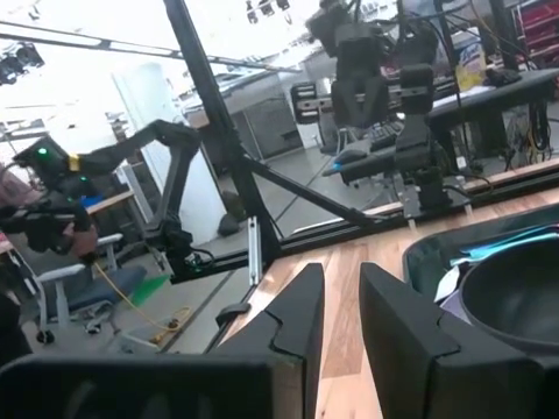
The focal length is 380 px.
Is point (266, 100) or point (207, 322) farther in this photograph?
point (266, 100)

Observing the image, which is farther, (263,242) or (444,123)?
(444,123)

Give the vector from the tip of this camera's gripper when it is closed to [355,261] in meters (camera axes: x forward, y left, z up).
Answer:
(0.581, -0.123, -0.076)

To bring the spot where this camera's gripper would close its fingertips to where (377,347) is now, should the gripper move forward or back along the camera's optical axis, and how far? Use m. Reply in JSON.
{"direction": "back", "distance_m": 0.024}

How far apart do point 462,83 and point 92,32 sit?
3.521 metres

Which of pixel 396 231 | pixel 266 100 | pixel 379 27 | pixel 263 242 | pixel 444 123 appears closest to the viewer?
pixel 379 27

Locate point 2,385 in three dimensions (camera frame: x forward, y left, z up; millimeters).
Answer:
(38, 26, -17)

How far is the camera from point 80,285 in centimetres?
252.6

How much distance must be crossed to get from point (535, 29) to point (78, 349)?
5786 mm

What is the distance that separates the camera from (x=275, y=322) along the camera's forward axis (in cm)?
6.9

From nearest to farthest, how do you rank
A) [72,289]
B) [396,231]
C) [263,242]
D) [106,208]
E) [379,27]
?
[379,27], [396,231], [263,242], [72,289], [106,208]

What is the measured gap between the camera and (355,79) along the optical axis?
487 millimetres

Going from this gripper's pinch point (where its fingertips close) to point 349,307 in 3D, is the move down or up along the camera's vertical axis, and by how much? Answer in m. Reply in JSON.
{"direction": "down", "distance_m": 0.123}

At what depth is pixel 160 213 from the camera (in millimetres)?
915

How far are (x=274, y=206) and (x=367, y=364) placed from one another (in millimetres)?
546

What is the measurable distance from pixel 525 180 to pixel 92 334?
3450 millimetres

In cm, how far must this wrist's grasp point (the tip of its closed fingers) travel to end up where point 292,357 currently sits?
5.5

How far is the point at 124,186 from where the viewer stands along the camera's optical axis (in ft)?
13.341

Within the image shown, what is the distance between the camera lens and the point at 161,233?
3.005ft

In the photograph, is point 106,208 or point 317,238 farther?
point 106,208

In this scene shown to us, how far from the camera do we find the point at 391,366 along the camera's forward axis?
75mm

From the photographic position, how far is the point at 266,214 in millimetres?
857

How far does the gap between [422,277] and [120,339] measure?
288.3 cm

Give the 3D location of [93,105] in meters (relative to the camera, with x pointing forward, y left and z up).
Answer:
(4.167, 1.975, 1.112)

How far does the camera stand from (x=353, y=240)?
80.1cm

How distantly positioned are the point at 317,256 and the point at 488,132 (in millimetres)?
897

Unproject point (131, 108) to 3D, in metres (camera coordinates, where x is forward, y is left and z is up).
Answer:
(4.303, 1.636, 1.114)
